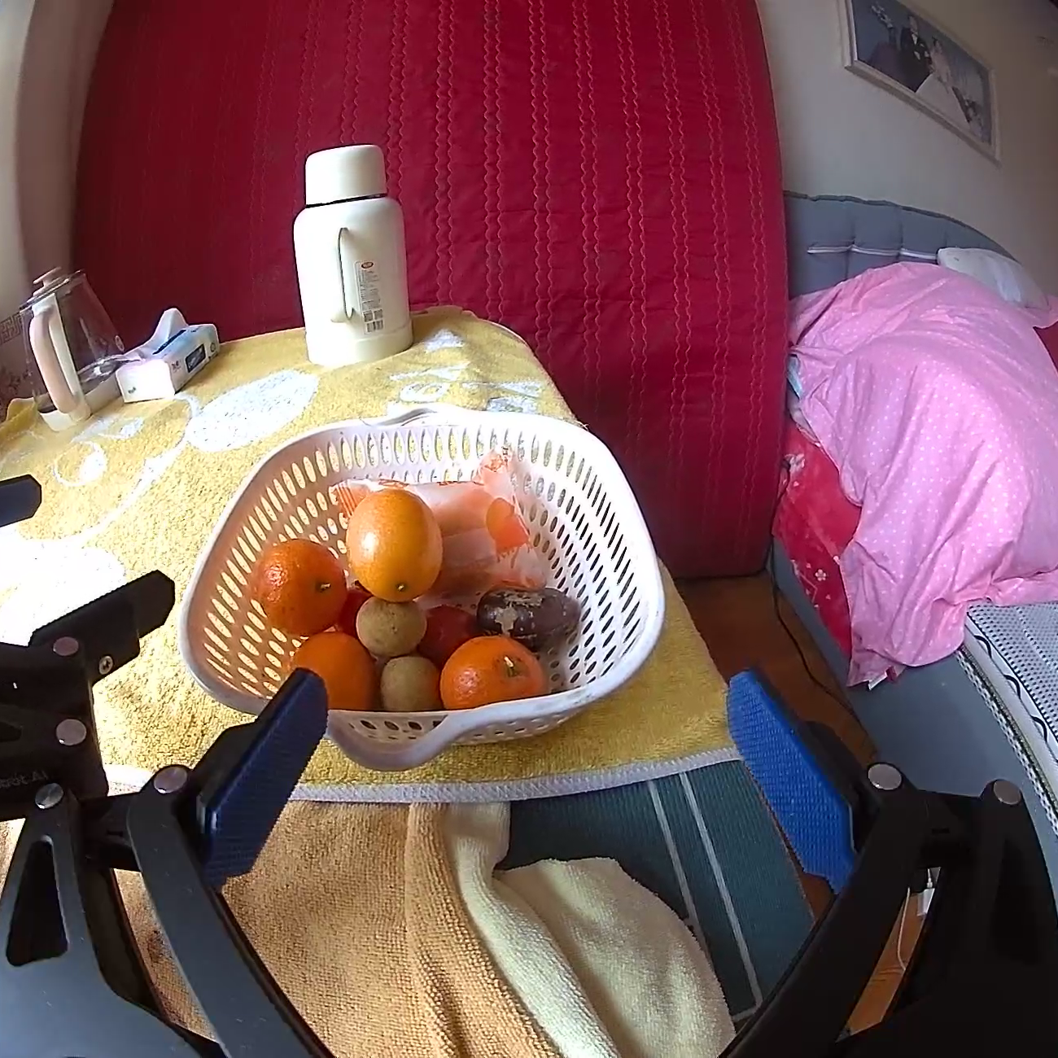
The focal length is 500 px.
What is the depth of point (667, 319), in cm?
98.7
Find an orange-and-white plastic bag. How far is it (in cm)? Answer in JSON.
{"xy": [480, 522], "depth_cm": 21.8}
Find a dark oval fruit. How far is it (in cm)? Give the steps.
Position in the image: (529, 615)
Edges: (475, 617), (578, 621)
Apparent size = √((578 - 475)² + (621 - 617)²) = 103 px
True size ≈ 4.3 cm
Depth = focal length · true size / apparent size = 500 · 4.3 / 103 = 20.9 cm
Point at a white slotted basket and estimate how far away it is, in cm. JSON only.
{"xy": [610, 522], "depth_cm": 20.6}
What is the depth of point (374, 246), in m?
0.439
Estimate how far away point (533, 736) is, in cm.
19.2
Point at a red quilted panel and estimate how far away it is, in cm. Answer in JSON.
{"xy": [529, 204], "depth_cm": 87.7}
